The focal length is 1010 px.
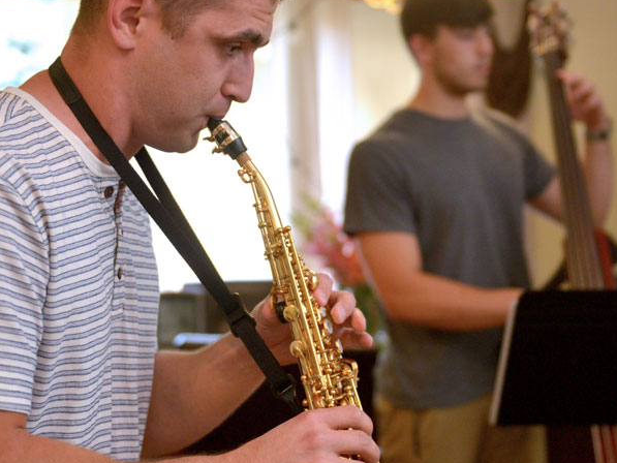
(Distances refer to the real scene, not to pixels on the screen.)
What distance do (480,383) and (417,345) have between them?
18 cm

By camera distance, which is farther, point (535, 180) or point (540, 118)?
point (540, 118)

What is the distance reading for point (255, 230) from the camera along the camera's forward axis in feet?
16.9

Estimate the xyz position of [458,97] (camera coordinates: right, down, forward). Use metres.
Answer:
(0.39, -0.35, 2.66)

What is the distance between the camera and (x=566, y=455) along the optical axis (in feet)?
9.91

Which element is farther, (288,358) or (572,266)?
(572,266)

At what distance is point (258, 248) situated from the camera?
5241 millimetres

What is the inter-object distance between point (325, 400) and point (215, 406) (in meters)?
0.23

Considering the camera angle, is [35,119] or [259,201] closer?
[35,119]

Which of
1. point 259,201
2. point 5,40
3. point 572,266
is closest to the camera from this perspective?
point 259,201

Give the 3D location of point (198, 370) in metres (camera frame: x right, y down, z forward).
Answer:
(-0.17, 0.22, 1.59)

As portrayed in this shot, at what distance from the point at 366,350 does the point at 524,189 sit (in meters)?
0.62

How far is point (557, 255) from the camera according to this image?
5.46 metres

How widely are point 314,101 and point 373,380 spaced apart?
2.66m

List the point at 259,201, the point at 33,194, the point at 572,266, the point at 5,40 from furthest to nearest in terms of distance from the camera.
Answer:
the point at 5,40
the point at 572,266
the point at 259,201
the point at 33,194

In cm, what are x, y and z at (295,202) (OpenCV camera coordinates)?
(-7, -15, 519)

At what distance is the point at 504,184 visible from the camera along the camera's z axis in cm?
262

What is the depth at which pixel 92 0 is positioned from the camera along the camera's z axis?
1.27 meters

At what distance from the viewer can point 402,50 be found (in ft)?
17.6

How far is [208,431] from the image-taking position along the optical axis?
5.28ft

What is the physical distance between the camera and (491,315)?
7.77 ft

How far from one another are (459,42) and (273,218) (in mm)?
1257

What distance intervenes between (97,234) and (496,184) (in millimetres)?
1543
